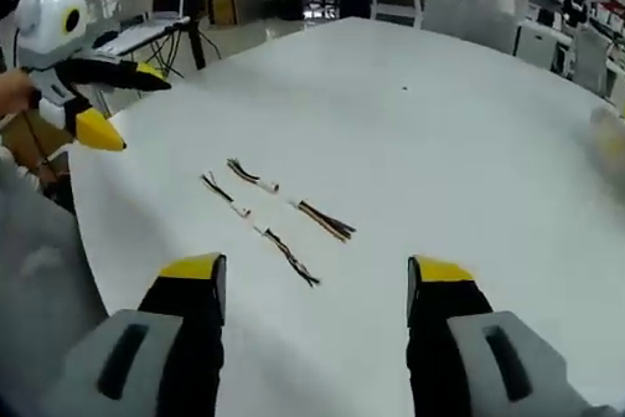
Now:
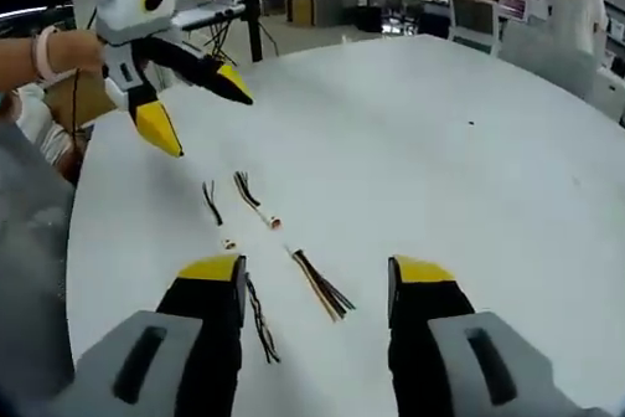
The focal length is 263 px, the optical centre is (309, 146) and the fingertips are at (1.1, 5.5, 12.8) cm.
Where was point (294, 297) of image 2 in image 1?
[309, 235]
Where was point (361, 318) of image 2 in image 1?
[361, 242]
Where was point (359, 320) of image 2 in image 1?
[360, 244]
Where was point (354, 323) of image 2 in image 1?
[357, 245]
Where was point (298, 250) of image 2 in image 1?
[300, 201]
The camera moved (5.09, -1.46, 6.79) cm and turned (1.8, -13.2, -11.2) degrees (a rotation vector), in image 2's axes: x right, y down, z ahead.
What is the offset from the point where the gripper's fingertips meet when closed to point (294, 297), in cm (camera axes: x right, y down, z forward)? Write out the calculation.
Same point in image 1: (309, 235)
Lens distortion: significant, but it mostly cancels in the depth
With the camera's turn undone = (309, 235) rotated by (-1.8, 13.2, 11.2) degrees = (352, 250)
Shift in x = 352 - 294 = 58 px
Pixels from centre = 352 - 309 = 43 px
Depth = (focal length × move right - pixels from centre × move ahead) / shift = (263 × 5.09 - 43 × 6.79) / 58 = (1338.67 - 291.97) / 58 = 1046.7 / 58 = 18.0 cm
Right of the camera ≈ -1.2 cm
Down from the camera ≈ 11.7 cm
From the fingertips = (right, down, depth) - fingertips = (-1.2, 11.7, 18.0) - (1.1, 5.5, 12.8) = (-2.3, 6.2, 5.2) cm
Would closing now pinch that exact spot? no
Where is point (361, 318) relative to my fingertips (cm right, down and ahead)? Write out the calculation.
Same point in image 1: (361, 242)
Lens distortion: too large to triangulate
Estimated depth ≈ 16.0 cm
Right of the camera ≈ 3.8 cm
Down from the camera ≈ 12.6 cm
From the fingertips = (right, down, depth) - fingertips = (3.8, 12.6, 16.0) - (1.1, 5.5, 12.8) = (2.7, 7.1, 3.2) cm
Would closing now pinch that exact spot? no
